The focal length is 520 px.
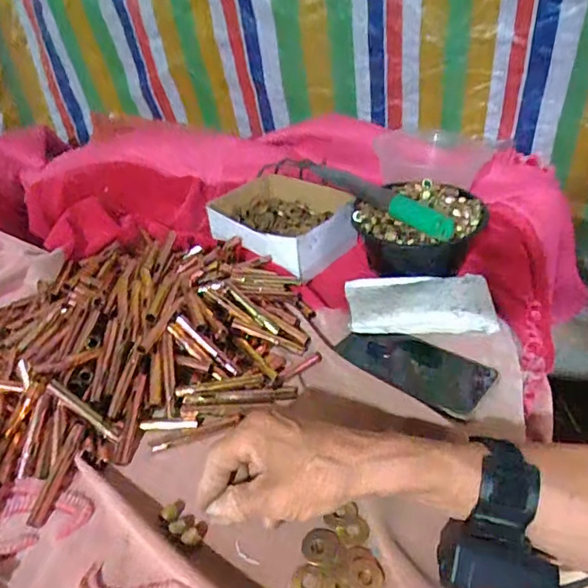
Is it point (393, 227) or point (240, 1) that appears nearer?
point (393, 227)

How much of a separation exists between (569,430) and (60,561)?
104.3 cm

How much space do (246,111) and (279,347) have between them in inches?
21.44

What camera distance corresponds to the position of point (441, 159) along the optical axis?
0.838 metres

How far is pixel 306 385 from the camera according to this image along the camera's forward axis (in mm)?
512

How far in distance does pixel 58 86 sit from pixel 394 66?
68.1cm

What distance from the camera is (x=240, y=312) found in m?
0.564

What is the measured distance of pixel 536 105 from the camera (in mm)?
920

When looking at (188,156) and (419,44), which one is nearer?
(419,44)

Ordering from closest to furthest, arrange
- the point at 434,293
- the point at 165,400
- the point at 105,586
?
the point at 105,586 → the point at 165,400 → the point at 434,293

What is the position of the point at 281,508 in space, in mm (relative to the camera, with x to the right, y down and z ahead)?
(-8, 143, 345)

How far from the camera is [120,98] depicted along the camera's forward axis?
3.341ft

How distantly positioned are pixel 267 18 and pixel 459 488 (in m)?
0.721

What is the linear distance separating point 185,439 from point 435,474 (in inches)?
8.92

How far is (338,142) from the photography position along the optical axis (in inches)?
33.27

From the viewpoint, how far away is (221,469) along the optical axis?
378 mm

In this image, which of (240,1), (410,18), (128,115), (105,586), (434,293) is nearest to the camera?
(105,586)

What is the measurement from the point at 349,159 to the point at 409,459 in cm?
62.1

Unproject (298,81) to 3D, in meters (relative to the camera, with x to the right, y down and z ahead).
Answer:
(0.008, -0.354, 0.867)

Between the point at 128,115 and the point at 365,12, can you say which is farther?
the point at 128,115

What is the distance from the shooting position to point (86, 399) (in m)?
0.478

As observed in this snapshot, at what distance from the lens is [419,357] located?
1.754 ft

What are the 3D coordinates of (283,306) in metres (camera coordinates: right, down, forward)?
(-0.011, 0.014, 0.594)
